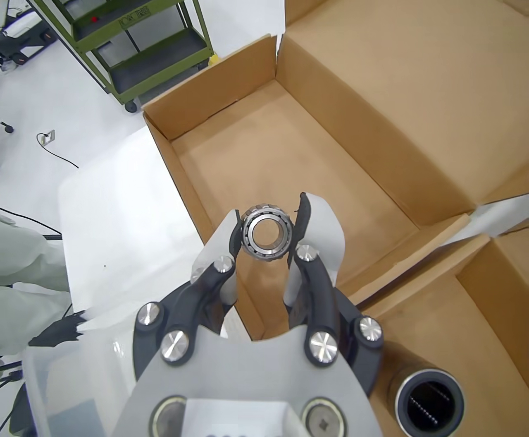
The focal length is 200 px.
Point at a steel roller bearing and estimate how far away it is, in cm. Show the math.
Location: (268, 253)
Edges: (267, 204), (268, 261)
Size in pixels = √((268 − 267)² + (261 − 204)²) = 57 px
Real size ≈ 3.4 cm
Distance = focal length × real size ÷ size in pixels = 200 × 3.4 ÷ 57 = 11.9 cm
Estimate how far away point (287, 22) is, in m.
0.247
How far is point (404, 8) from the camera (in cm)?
20.0
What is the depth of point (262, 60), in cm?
27.5
